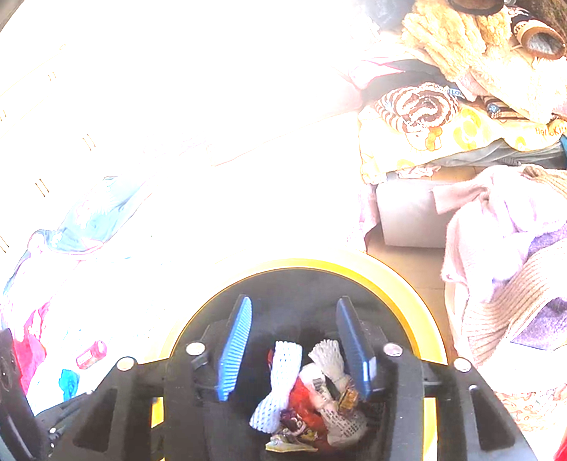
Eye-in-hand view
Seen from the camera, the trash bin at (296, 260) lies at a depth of 239 millimeters.
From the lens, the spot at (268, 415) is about 270 millimeters away.
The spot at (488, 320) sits 218 millimeters from the camera.
